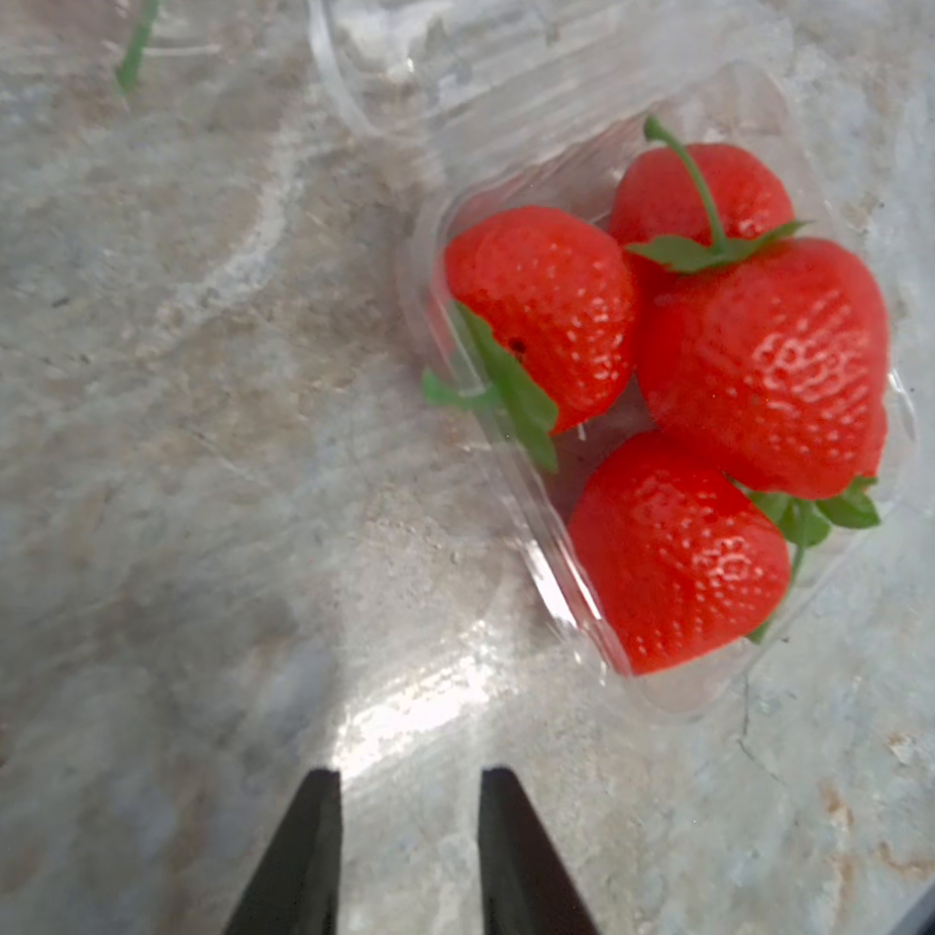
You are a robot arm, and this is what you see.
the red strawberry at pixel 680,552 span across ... 3.3 cm
